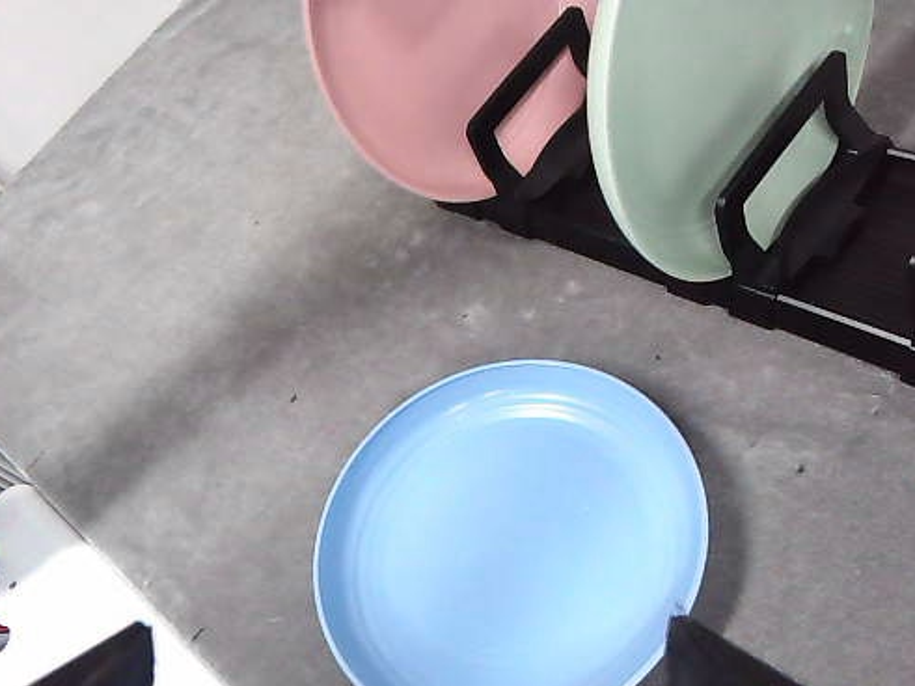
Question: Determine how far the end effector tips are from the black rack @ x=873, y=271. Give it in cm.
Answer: About 39.2 cm

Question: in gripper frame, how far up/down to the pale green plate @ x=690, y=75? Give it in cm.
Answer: 9.0 cm up

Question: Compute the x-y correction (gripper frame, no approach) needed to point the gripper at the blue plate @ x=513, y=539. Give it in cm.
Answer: 5.2 cm right, 12.7 cm down

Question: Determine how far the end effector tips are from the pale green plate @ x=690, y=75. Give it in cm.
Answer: About 35.2 cm

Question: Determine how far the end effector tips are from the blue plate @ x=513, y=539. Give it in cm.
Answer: About 30.8 cm

